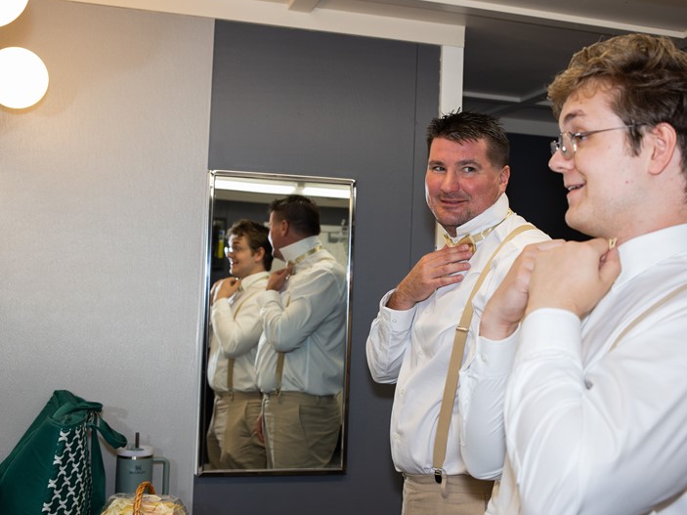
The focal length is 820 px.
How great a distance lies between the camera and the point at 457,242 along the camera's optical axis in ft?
8.69

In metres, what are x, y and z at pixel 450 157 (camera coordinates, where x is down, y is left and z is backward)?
(-0.32, -0.34, -2.63)

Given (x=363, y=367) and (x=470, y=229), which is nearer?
(x=470, y=229)

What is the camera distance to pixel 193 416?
3324mm

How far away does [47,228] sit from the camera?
10.6ft

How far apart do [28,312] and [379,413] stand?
147 cm

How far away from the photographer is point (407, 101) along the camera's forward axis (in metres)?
3.63

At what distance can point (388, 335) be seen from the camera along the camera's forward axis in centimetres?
271

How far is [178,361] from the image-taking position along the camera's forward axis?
131 inches

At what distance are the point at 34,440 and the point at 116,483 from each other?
683mm

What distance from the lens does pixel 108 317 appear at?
3258 millimetres

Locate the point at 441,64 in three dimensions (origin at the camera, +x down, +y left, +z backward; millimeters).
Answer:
(-860, -437, -3670)

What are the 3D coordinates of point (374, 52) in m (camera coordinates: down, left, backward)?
(-0.90, -0.14, -3.61)

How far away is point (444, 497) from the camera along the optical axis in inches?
96.0

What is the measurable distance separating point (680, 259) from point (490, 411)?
525 mm

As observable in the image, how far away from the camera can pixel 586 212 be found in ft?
4.48

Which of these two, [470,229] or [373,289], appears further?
[373,289]

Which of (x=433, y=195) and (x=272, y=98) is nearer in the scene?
(x=433, y=195)

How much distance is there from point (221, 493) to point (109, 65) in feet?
5.81

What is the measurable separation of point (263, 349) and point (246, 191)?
2.14ft

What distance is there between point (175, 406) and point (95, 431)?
1.65 ft
